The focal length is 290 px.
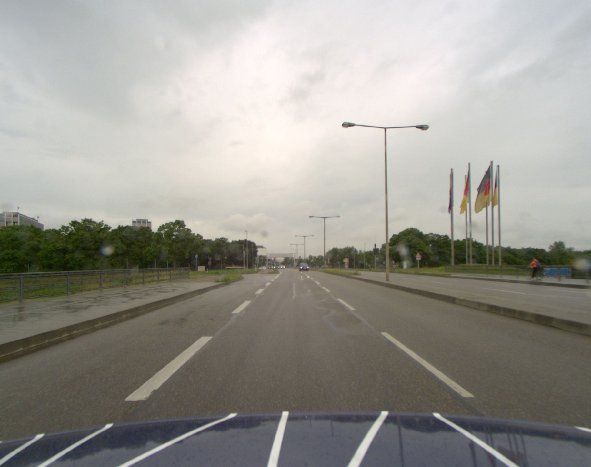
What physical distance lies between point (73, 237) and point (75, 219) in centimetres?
480

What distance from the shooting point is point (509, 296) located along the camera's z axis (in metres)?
13.2

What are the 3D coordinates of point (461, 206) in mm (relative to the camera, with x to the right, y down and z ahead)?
(30570, -4727, 56346)

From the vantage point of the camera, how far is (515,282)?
23.5m

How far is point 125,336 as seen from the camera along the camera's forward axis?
6.84 meters

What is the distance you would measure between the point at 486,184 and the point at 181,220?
56.5 meters

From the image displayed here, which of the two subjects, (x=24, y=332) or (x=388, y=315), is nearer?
(x=24, y=332)

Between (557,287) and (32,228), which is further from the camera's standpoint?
(32,228)

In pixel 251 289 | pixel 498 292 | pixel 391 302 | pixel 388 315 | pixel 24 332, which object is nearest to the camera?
pixel 24 332

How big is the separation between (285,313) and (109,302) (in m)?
7.54

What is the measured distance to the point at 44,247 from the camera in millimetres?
54265

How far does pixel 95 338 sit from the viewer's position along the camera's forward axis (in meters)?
6.65

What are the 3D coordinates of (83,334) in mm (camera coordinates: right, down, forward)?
(-5257, 2494, 6869)

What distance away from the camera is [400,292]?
1442 cm

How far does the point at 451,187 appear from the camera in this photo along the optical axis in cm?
6166

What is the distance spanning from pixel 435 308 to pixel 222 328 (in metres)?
6.92

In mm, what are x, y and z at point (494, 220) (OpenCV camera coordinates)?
(35281, -2024, 53945)

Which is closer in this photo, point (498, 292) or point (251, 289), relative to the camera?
point (498, 292)

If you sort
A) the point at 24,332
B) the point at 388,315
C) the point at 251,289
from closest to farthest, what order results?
the point at 24,332
the point at 388,315
the point at 251,289

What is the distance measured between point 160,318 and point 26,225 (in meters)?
74.4

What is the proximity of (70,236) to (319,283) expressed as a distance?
2347 inches

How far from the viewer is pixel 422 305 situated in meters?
10.3

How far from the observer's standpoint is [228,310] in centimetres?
1033
